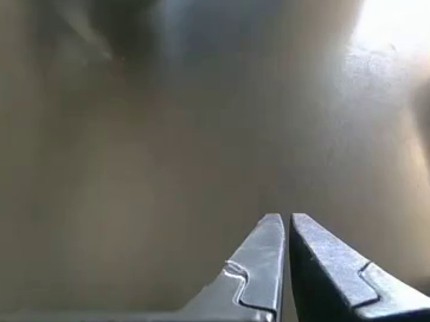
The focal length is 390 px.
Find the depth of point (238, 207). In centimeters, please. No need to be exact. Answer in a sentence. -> That's 22 cm.
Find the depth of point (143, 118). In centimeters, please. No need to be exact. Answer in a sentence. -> That's 23 cm.
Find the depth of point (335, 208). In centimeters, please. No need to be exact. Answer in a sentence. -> That's 24 cm.
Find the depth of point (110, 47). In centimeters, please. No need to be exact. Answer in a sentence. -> That's 24 cm.
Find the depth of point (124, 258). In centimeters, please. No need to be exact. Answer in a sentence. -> That's 20 cm.
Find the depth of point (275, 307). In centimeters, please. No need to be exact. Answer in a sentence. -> That's 6 cm.
